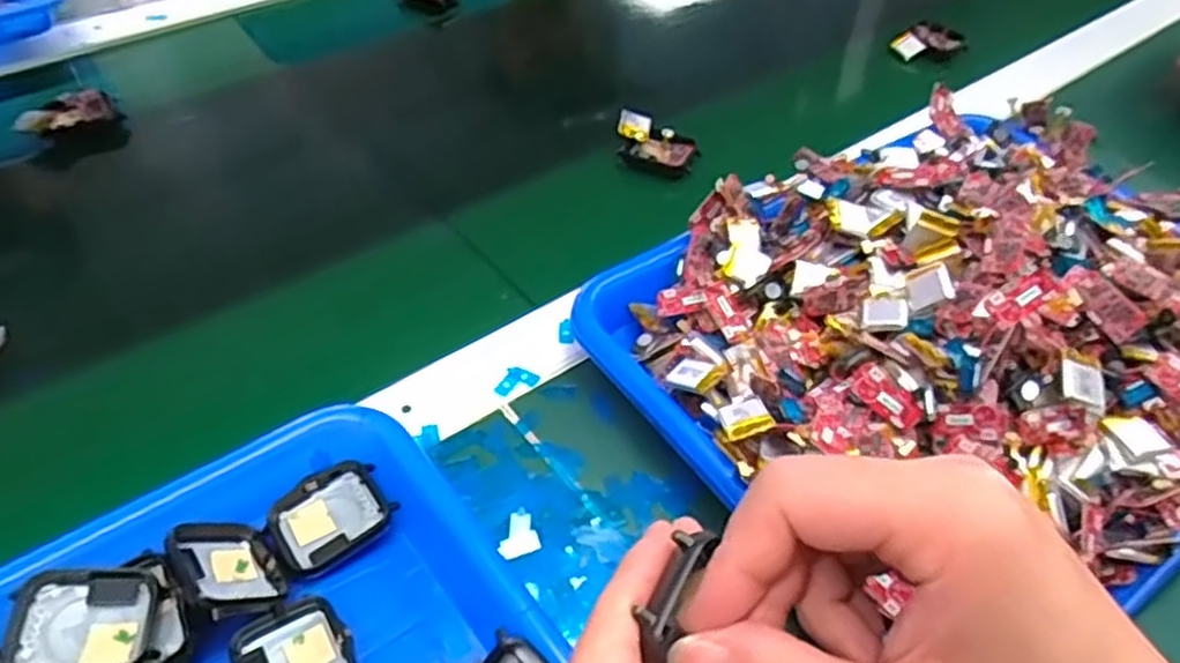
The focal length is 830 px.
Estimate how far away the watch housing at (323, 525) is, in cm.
33.4
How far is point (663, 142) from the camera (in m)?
0.53
